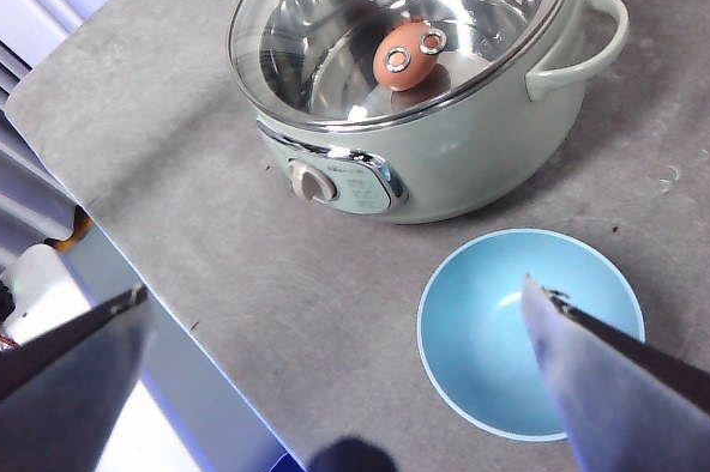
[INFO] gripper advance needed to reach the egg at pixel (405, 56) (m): 0.230
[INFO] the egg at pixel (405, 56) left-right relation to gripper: right
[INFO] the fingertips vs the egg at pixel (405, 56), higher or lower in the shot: lower
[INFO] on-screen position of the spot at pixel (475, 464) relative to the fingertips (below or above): below
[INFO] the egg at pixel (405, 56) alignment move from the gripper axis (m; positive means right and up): [0.040, 0.032]
